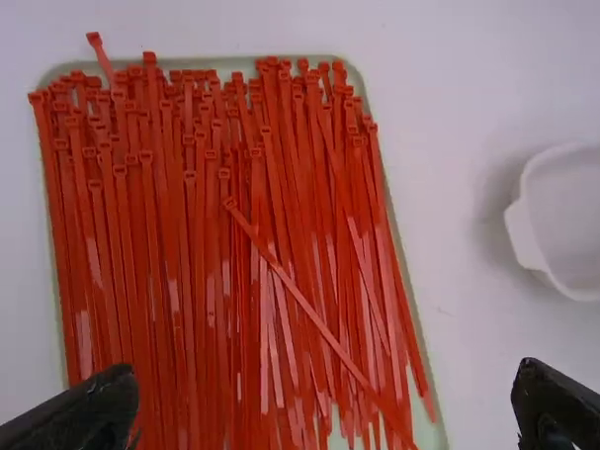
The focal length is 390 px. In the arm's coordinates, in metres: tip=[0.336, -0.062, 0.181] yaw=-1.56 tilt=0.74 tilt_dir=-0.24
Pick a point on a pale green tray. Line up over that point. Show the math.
Pale green tray: at (400, 248)
Going straight down, the gripper lands at: (265, 356)
Error right in the picture ≈ 0.115 m
Error up in the picture ≈ 0.090 m
Picture right, in the arm's axes = (cos(yaw), sin(yaw)) = (cos(-1.56), sin(-1.56)) = (0.011, -1.000)
Picture up, in the arm's axes = (-sin(yaw), cos(yaw)) = (1.000, 0.011)
Move = error right * picture right + error up * picture up = 0.115 * (0.011, -1.000) + 0.090 * (1.000, 0.011) = (0.091, -0.114) m
New position = tip + move = (0.336, -0.062) + (0.091, -0.114) = (0.427, -0.176) m
Distance to move = sqrt(0.091^2 + (-0.114)^2) = 0.146 m
Lined up before moving (within 0.02 m)? 0.146 >= 0.02, so no
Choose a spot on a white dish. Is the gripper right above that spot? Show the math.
White dish: at (578, 219)
Going straight down, the gripper lands at: (265, 356)
Error right in the picture ≈ 0.315 m
Error up in the picture ≈ 0.132 m
Picture right, in the arm's axes = (cos(yaw), sin(yaw)) = (cos(-1.56), sin(-1.56)) = (0.011, -1.000)
Picture up, in the arm's axes = (-sin(yaw), cos(yaw)) = (1.000, 0.011)
Move = error right * picture right + error up * picture up = 0.315 * (0.011, -1.000) + 0.132 * (1.000, 0.011) = (0.135, -0.314) m
New position = tip + move = (0.336, -0.062) + (0.135, -0.314) = (0.471, -0.376) m
Distance to move = sqrt(0.135^2 + (-0.314)^2) = 0.342 m
Lined up (within 0.02 m)? 0.342 >= 0.02, so no
